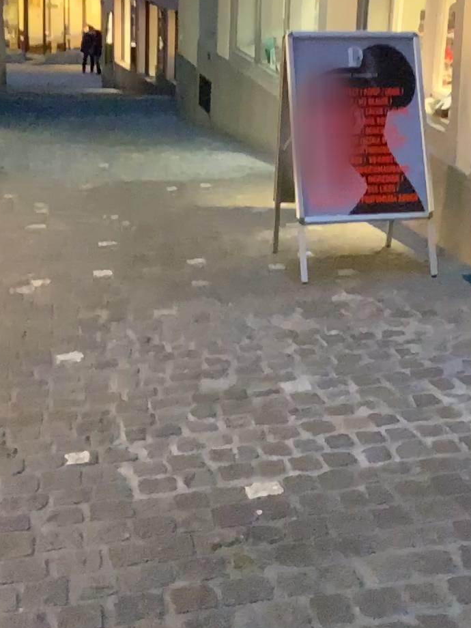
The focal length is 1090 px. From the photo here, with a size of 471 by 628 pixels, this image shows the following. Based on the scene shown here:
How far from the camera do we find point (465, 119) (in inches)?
186

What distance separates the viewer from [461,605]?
233 centimetres

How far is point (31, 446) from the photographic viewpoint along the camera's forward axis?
3129 mm

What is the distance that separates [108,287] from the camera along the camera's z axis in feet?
15.3

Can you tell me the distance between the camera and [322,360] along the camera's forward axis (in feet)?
12.3

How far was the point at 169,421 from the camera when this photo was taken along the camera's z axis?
10.7ft

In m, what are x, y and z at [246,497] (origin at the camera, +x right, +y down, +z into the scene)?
(0.03, 0.46, 2.81)

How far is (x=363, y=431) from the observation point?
3.18 m

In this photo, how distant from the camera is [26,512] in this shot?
275 centimetres

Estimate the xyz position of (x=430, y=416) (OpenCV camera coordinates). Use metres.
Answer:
(0.59, 0.31, 3.27)

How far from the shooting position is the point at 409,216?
4.89 m
